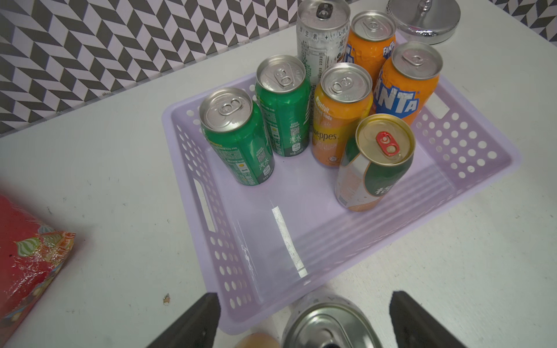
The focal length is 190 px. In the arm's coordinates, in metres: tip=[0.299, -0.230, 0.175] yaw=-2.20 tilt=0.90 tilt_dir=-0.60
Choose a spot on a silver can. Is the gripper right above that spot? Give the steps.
Silver can: at (329, 326)
Spot straight below the gripper: (300, 289)
Gap right in the picture ≈ 0.018 m
Gap up in the picture ≈ -0.014 m
Picture right, in the arm's axes = (cos(yaw), sin(yaw)) = (cos(-2.20), sin(-2.20)) = (-0.589, -0.808)
Picture up, in the arm's axes = (-sin(yaw), cos(yaw)) = (0.808, -0.589)
Move = gap right × picture right + gap up × picture up = 0.018 × (-0.589, -0.808) + (-0.014) × (0.808, -0.589) = (-0.022, -0.006) m
Target = tip + move = (0.299, -0.230) + (-0.022, -0.006) = (0.277, -0.236) m
Length of the move = √((-0.022)² + (-0.006)²) = 0.023 m
Lined up (within 0.02 m)? 0.023 ≥ 0.02, so no
